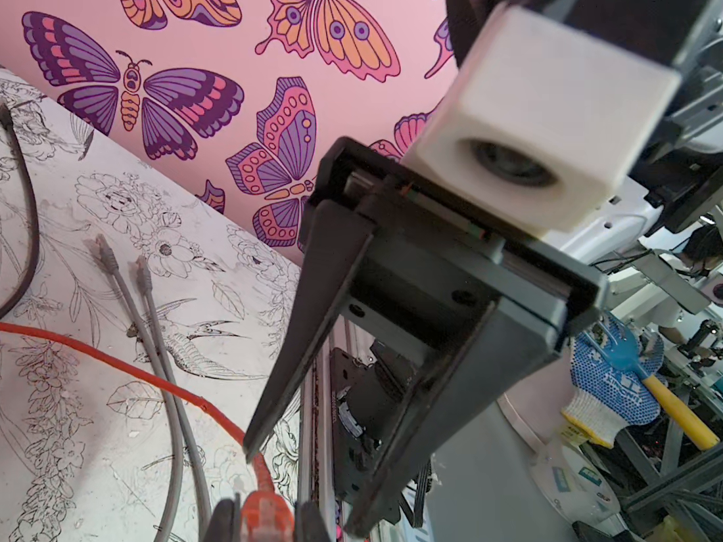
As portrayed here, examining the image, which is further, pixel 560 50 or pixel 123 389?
pixel 123 389

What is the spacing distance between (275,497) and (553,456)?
27.86 inches

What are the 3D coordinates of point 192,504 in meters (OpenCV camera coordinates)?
(-0.120, 0.156, 0.295)

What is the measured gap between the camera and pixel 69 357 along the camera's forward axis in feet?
0.985

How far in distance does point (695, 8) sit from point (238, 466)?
1.174 feet

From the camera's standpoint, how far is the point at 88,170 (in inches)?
19.08

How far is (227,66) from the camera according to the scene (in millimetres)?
604

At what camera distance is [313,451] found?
0.423 m

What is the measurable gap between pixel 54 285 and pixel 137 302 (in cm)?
7.4

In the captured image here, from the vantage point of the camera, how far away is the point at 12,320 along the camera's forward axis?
0.286 meters

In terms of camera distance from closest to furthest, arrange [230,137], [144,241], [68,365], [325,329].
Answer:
1. [325,329]
2. [68,365]
3. [144,241]
4. [230,137]

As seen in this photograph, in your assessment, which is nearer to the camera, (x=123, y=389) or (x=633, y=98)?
(x=633, y=98)

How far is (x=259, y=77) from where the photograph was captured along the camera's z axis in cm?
61.5

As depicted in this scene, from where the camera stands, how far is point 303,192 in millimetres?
694

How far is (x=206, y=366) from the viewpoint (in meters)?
0.399

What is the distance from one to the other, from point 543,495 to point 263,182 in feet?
1.919

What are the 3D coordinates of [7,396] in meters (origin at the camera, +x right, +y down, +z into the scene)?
(-0.231, 0.077, 0.248)

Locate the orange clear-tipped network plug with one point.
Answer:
[265,532]
